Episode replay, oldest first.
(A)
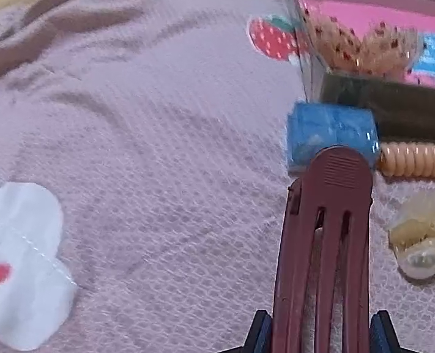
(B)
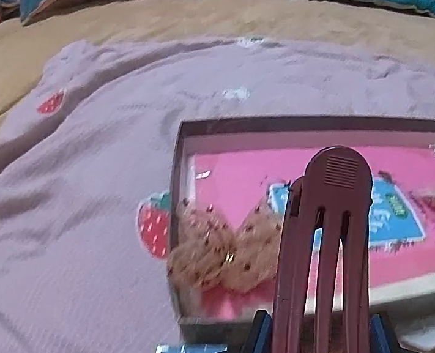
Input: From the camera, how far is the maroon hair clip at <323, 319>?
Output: 108 millimeters
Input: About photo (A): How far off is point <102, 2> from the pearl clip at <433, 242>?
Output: 326 millimeters
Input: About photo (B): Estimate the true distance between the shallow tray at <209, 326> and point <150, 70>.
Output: 441 millimeters
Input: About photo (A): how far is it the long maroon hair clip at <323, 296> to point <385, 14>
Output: 330 millimeters
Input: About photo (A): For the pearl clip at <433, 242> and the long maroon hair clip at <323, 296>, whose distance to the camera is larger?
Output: the pearl clip
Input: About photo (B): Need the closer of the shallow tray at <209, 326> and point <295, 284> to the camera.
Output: point <295, 284>
